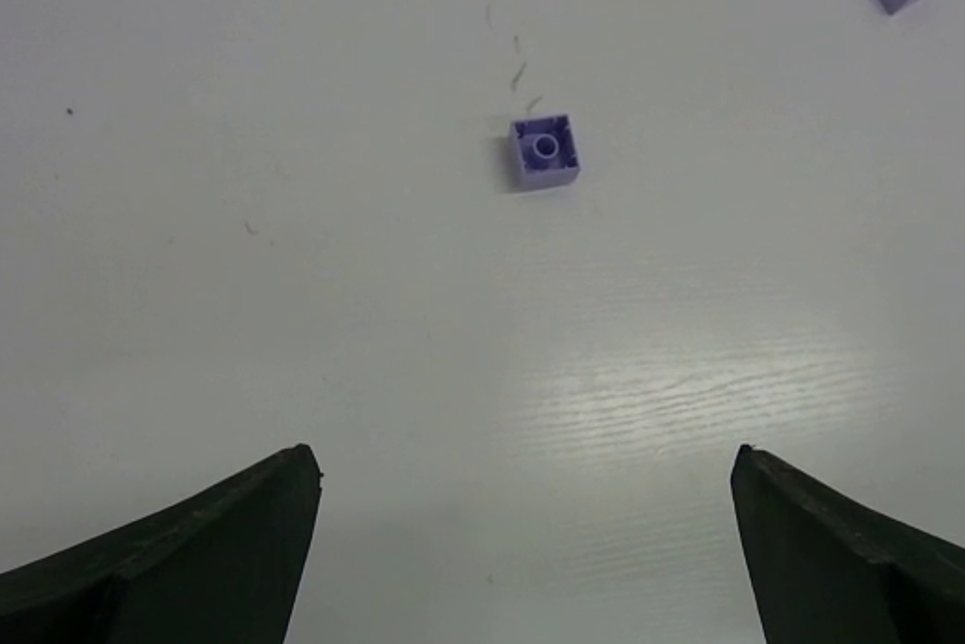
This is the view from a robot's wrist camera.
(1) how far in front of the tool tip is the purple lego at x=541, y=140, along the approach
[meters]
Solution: 0.261 metres
